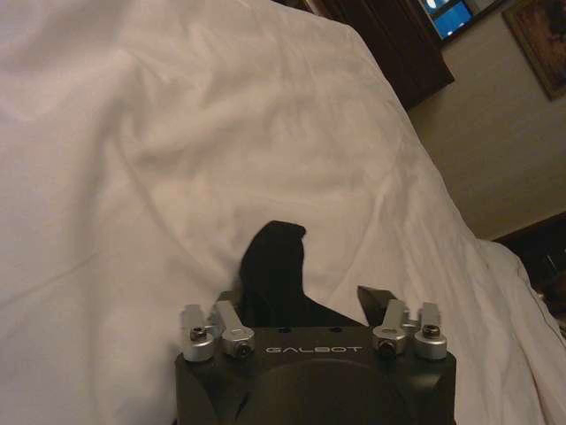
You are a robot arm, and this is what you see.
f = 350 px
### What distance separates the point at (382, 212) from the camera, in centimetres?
49.1 centimetres

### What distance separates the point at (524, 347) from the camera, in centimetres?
94.2 centimetres

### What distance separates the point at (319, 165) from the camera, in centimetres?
40.6 centimetres

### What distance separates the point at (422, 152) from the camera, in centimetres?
119.1 centimetres

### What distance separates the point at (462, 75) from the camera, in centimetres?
280.4 centimetres

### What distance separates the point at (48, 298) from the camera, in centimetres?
12.7 centimetres

